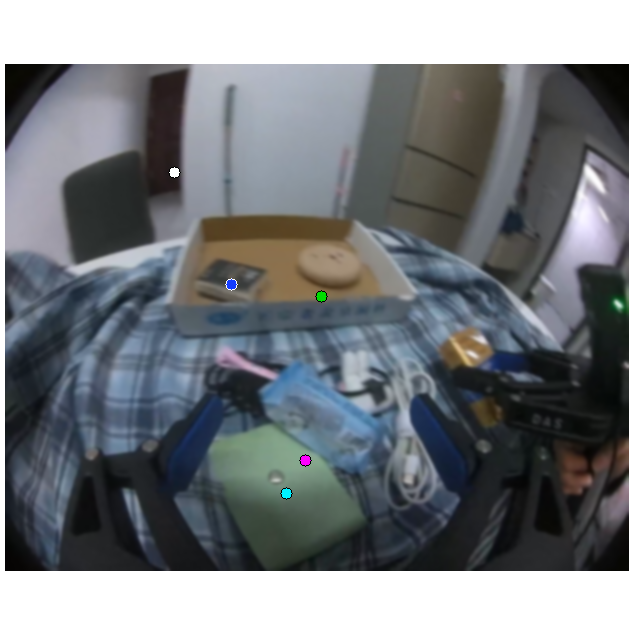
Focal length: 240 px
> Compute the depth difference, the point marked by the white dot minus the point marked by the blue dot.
94in.
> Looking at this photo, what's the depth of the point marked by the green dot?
11in.
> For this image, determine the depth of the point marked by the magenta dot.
5in.
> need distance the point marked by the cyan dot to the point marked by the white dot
162in.
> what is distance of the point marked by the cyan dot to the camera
5in.
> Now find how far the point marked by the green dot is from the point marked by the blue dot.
4in.
